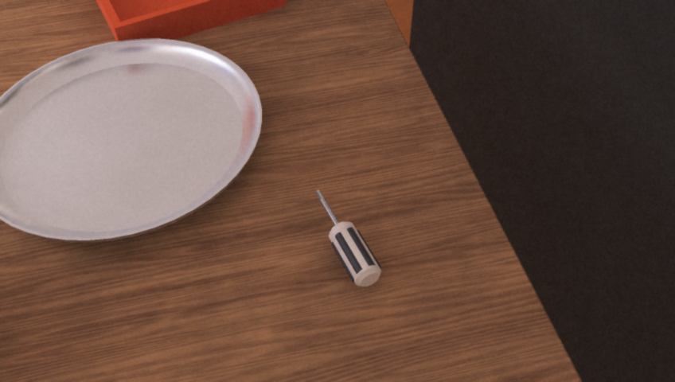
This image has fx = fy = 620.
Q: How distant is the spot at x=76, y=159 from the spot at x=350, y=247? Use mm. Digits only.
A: 264
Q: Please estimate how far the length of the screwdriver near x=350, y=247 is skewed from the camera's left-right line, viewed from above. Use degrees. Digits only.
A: 65
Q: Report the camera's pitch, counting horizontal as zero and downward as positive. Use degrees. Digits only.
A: 50
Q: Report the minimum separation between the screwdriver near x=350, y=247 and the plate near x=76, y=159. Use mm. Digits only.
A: 64
